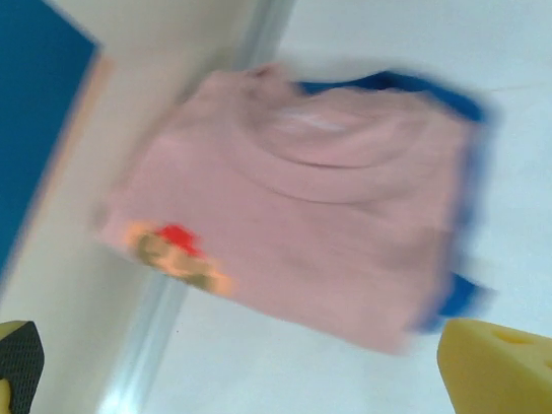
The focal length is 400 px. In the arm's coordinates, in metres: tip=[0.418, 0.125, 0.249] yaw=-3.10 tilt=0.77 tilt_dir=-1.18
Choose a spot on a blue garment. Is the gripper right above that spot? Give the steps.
Blue garment: at (465, 293)
Going straight down, the gripper lands at: (324, 314)
Offset right in the picture ≈ 0.088 m
Offset up in the picture ≈ 0.011 m
Picture right, in the arm's axes = (cos(yaw), sin(yaw)) = (cos(-3.10), sin(-3.10)) = (-0.999, -0.042)
Picture up, in the arm's axes = (-sin(yaw), cos(yaw)) = (0.042, -0.999)
Move = offset right × picture right + offset up × picture up = 0.088 × (-0.999, -0.042) + 0.011 × (0.042, -0.999) = (-0.087, -0.015) m
Target = tip + move = (0.418, 0.125) + (-0.087, -0.015) = (0.331, 0.110) m
Distance to move = √((-0.087)² + (-0.015)²) = 0.088 m
Lined up (within 0.02 m)? 0.088 ≥ 0.02, so no
